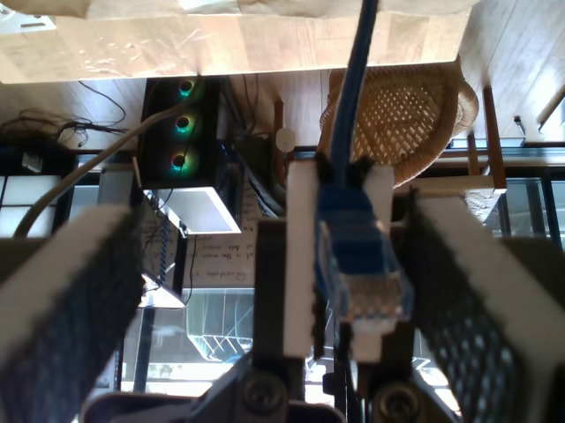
- Which is closer: the surface at (243, 103), the surface at (217, 325)?
= surface at (243, 103)
- Distance from camera to the surface at (19, 207): does it exceed 6 m? Answer yes or no.
= no
- Between the surface at (141, 382) and the surface at (525, 34), which is further from where the shot was taken?
= surface at (141, 382)
- Not the pixel distance, the real one: how far is the surface at (525, 34) from the surface at (141, 382) (meters)? Leave out the unit.
= 2.01
- i need the depth for the surface at (533, 81)
Use meters. Leave out the unit.
= 1.93
- Estimate the camera's range to the surface at (179, 245). Use meters. Leave out the unit.
= 2.18
- Judging from the image, how far is the surface at (19, 207) from the surface at (179, 245) (meters)? Leave out the unit.
= 0.75
